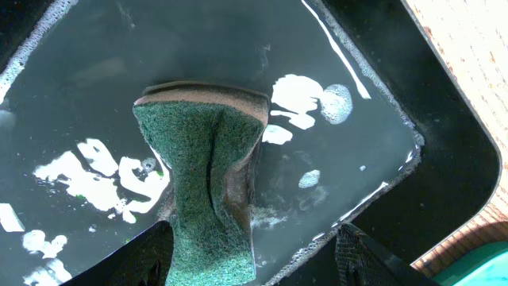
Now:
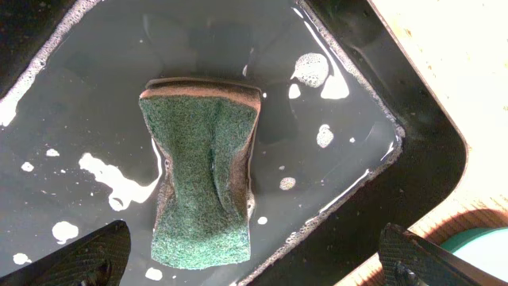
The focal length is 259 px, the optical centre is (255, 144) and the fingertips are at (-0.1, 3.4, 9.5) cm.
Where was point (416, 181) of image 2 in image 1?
[438, 194]
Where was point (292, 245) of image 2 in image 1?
[300, 262]
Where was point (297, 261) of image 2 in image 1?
[305, 281]
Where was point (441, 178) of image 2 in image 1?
[468, 192]
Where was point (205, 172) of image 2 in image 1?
[204, 187]
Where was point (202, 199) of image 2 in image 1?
[201, 217]
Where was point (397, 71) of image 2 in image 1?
[421, 73]
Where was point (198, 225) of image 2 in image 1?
[197, 246]
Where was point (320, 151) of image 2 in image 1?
[333, 160]
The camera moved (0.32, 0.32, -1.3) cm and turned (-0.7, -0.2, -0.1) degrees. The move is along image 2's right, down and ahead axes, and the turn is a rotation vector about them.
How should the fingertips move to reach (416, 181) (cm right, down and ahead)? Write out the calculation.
In image 1: (438, 194)
Lens distortion: small
With the camera's turn undone = (438, 194) rotated by (0.7, 0.2, 0.1) degrees = (439, 191)
Disparity in x = 439 − 416 = 23 px
Pixels from centre = 439 − 255 = 184 px
Depth = (focal length × move right − pixels from centre × move ahead) ÷ disparity = (259 × 0.32 − 184 × (-1.3)) ÷ 23 = (82.88 − (-239.2)) ÷ 23 = 322.08 ÷ 23 = 14.0 cm
Right of the camera = (x − centre x) × depth ÷ focal length = (416 − 255) × 14.0 ÷ 259 = 8.7 cm
Down from the camera = (y − centre y) × depth ÷ focal length = (181 − 144) × 14.0 ÷ 259 = 2.0 cm
From the fingertips = (right, down, depth) − fingertips = (8.7, 2.0, 14.0) − (-0.1, 3.4, 9.5) = (8.8, -1.4, 4.5) cm
Would closing now pinch that exact spot? no
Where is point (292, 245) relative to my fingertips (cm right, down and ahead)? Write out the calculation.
In image 1: (300, 262)
Lens distortion: small, but the shift is too small to rely on once the turn is undone
Depth ≈ 17.3 cm
Right of the camera = (x − centre x) × depth ÷ focal length = (292 − 255) × 17.3 ÷ 259 = 2.5 cm
Down from the camera = (y − centre y) × depth ÷ focal length = (245 − 144) × 17.3 ÷ 259 = 6.7 cm
From the fingertips = (right, down, depth) − fingertips = (2.5, 6.7, 17.3) − (-0.1, 3.4, 9.5) = (2.6, 3.3, 7.8) cm
Would closing now pinch that exact spot? no
